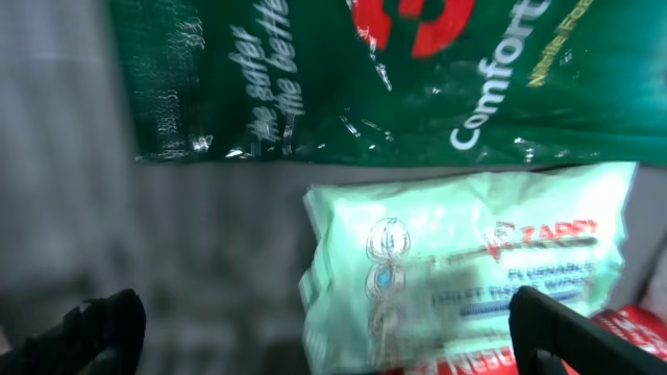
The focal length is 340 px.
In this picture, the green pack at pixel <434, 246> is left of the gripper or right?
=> right
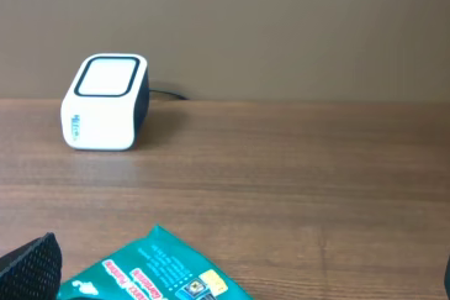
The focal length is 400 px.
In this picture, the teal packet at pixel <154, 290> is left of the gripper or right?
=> left
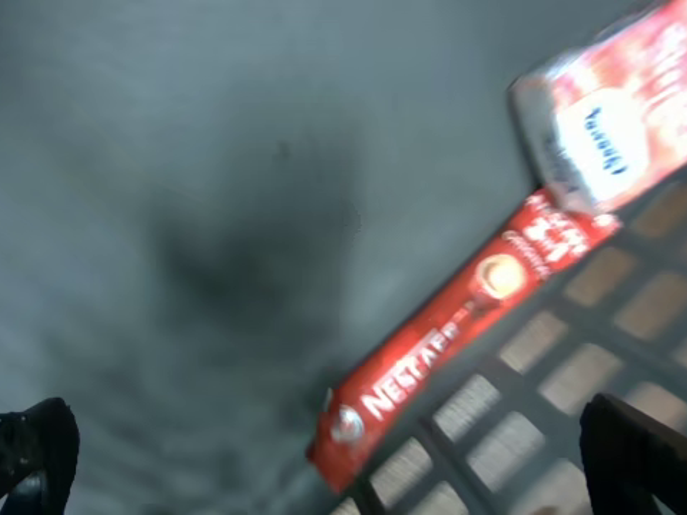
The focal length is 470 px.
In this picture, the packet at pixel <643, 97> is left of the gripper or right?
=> right
